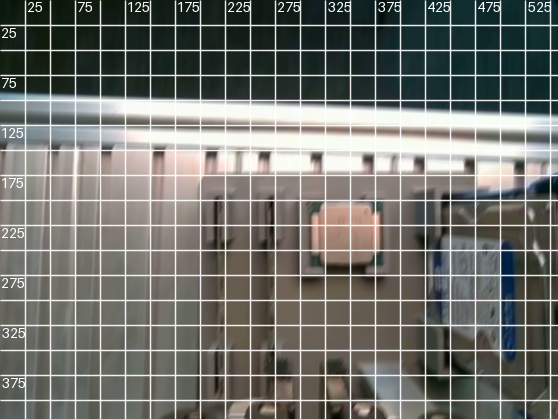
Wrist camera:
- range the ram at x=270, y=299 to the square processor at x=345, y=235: 7.1 centimetres
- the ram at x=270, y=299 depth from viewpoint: 31.7 centimetres
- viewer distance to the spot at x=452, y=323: 27.7 centimetres
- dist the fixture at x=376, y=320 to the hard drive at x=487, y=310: 10.2 centimetres
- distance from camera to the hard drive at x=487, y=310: 23.3 centimetres
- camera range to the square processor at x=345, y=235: 31.0 centimetres
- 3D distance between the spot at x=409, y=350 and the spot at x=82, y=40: 119.5 centimetres
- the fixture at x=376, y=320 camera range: 32.3 centimetres
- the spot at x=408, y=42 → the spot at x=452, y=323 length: 110.9 centimetres
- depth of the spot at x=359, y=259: 31.1 centimetres
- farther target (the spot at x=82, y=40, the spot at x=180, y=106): the spot at x=82, y=40
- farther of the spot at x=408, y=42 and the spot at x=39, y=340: the spot at x=408, y=42
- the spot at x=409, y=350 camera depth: 32.3 centimetres
